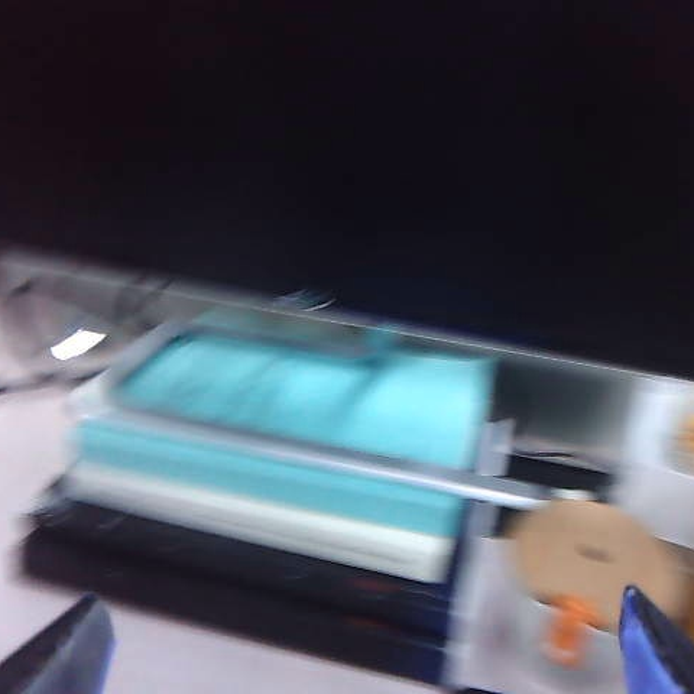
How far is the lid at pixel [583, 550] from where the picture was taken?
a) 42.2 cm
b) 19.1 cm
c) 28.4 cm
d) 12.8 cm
a
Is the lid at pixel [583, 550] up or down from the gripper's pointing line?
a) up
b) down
b
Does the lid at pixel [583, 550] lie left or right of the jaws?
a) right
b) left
a
